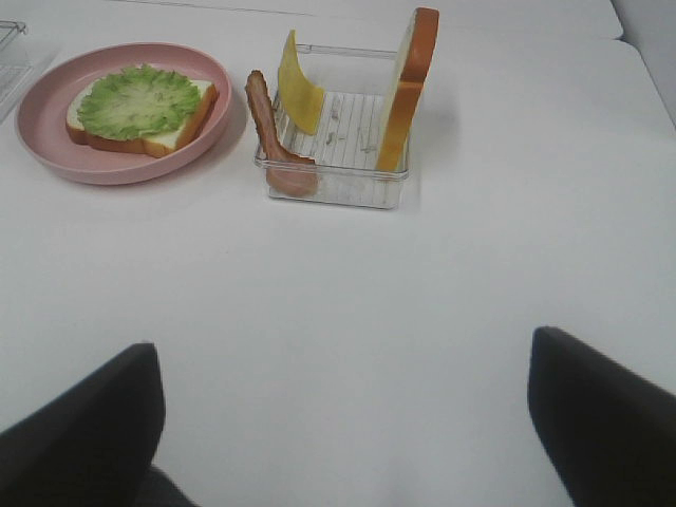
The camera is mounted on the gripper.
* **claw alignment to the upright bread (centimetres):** 6.2 to the right; 2.8 up
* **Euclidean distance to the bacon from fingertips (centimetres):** 35.8
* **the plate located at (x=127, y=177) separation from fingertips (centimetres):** 41.0
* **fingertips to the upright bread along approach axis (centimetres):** 33.8
